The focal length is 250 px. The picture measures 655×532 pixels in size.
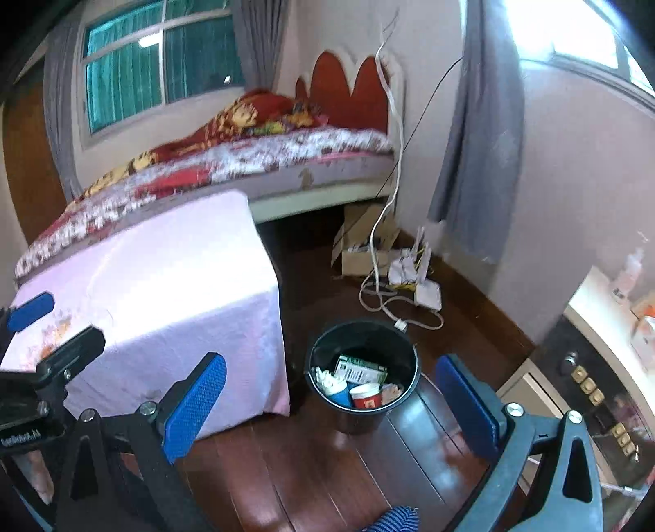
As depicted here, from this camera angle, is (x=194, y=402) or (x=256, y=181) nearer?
(x=194, y=402)

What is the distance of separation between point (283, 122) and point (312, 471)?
1.75 metres

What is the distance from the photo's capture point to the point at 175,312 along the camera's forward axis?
14.05 inches

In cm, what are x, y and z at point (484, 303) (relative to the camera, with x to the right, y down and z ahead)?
(61.0, 8.0, 86.2)

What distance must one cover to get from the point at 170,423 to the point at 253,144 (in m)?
1.32

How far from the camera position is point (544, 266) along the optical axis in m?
0.58

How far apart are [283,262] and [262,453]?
847mm

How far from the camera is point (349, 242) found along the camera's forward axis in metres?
1.23

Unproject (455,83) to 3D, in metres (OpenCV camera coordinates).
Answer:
(0.456, -0.724, 0.612)

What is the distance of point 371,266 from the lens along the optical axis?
105.1cm

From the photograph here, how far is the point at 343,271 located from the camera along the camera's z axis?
107.0 centimetres

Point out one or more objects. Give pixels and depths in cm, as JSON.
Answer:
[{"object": "pink-draped table", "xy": [164, 295], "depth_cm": 38.4}]

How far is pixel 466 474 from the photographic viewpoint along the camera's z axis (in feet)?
1.50

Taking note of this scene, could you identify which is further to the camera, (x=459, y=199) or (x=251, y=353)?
(x=459, y=199)

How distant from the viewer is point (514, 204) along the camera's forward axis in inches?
24.66

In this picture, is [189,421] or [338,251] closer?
[189,421]

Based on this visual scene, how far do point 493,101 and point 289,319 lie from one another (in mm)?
970

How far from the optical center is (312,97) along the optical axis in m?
1.49
